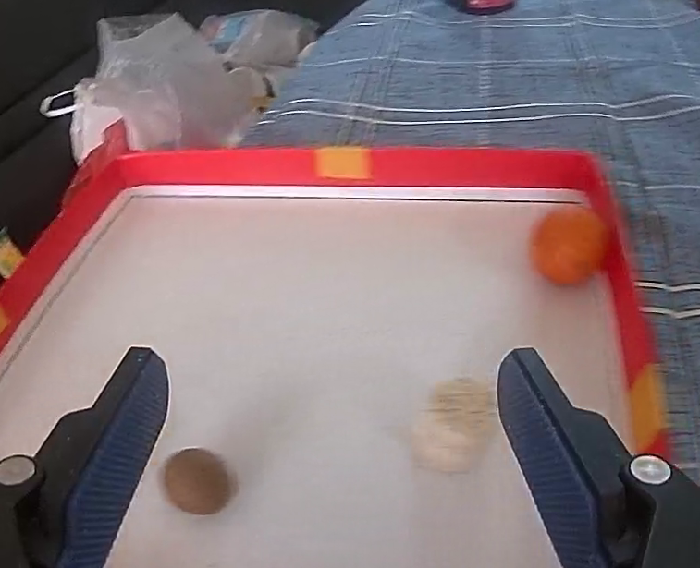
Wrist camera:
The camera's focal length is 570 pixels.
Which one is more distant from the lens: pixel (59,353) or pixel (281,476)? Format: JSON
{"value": "pixel (59,353)"}
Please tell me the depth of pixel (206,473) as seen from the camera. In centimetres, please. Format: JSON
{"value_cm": 16.7}
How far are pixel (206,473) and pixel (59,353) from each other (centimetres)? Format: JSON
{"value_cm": 11.1}
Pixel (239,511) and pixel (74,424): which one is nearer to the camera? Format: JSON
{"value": "pixel (74,424)"}
